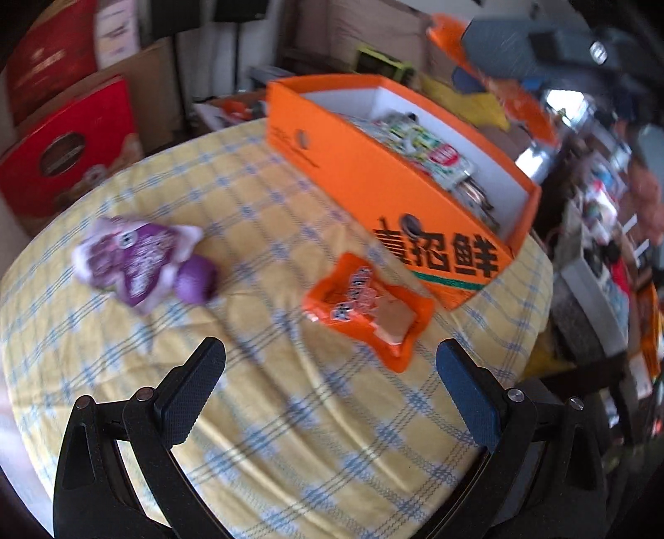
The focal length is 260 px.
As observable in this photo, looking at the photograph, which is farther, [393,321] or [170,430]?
[393,321]

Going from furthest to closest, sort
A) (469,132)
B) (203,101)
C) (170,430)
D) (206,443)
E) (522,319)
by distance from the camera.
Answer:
1. (203,101)
2. (469,132)
3. (522,319)
4. (206,443)
5. (170,430)

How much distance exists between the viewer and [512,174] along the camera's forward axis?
0.729ft

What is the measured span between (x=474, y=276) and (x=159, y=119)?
66.3cm

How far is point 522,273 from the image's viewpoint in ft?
0.729

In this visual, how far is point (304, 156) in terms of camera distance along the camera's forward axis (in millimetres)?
216

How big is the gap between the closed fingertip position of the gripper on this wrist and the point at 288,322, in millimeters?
36

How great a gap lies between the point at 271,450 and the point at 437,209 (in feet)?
0.554

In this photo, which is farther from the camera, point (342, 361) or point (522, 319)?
point (522, 319)

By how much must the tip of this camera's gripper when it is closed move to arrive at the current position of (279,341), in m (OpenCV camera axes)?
(-0.030, 0.010, 0.017)

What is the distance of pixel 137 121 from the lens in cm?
37.7

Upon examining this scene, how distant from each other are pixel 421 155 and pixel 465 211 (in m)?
0.139

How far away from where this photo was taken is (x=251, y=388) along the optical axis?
0.129m

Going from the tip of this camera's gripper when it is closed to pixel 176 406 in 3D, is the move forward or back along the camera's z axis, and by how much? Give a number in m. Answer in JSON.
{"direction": "back", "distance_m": 0.068}

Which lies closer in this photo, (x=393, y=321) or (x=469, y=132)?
(x=393, y=321)

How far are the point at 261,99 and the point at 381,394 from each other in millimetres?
747

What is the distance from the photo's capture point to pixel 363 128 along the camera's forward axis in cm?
23.4

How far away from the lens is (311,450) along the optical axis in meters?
0.115

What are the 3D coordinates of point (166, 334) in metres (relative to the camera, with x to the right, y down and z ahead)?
(-0.103, 0.042, 0.134)

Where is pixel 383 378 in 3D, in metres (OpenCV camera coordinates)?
(0.033, 0.069, 0.146)

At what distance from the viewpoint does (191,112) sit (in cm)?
64.2

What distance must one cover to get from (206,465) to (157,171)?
0.252 meters

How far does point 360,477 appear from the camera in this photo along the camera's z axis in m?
0.109

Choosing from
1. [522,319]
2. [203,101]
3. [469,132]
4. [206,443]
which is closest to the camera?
[206,443]

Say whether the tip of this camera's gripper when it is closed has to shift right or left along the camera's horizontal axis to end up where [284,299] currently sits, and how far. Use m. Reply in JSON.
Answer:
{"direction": "left", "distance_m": 0.029}

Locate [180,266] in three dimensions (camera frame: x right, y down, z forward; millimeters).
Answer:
(-87, -1, 132)

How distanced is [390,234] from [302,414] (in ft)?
0.451
